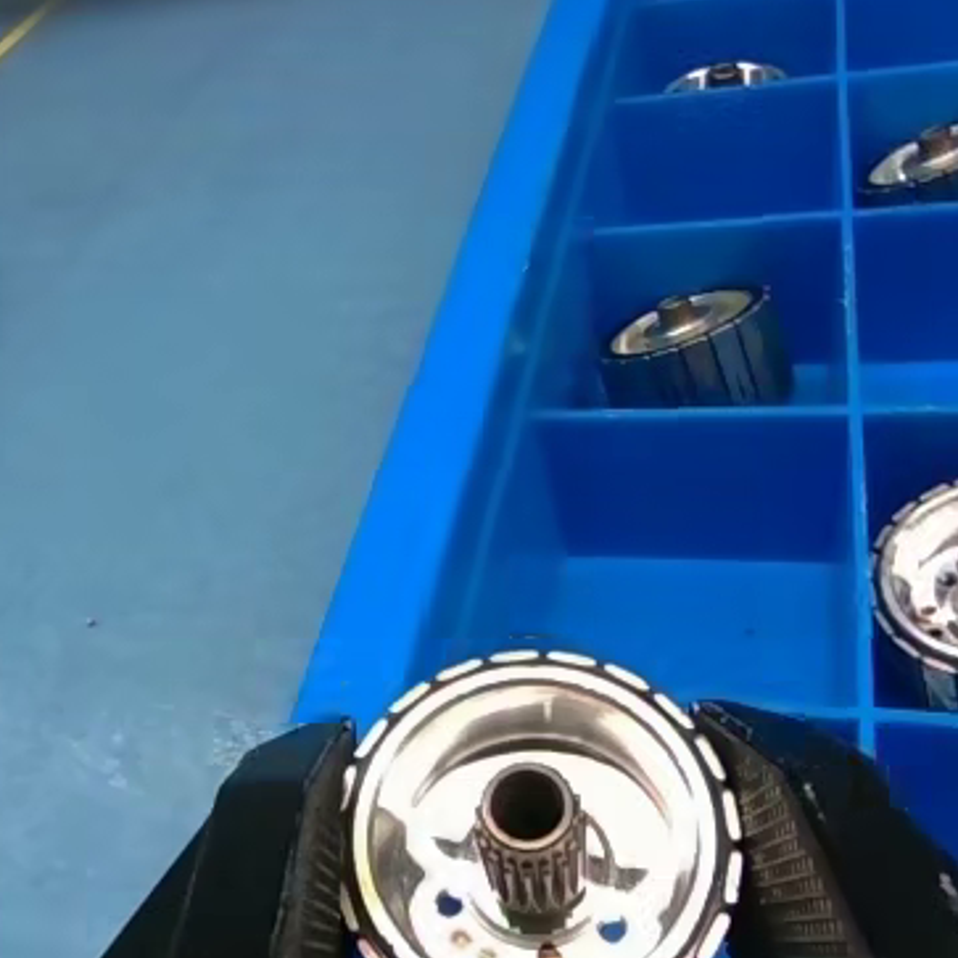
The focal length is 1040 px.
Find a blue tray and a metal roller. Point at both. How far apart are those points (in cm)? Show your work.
Blue tray: pixel (621, 563), depth ≈ 19.6 cm
Metal roller: pixel (708, 347), depth ≈ 18.9 cm
Gap in the image plane ≈ 4.2 cm
Depth gap = 19.6 - 18.9 = 0.7 cm
Distance = √(gap in the image plane² + depth gap²) = √(4.2² + 0.7²) = 4.3 cm
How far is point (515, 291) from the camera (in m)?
0.168
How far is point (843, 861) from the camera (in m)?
0.074
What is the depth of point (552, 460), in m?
0.181
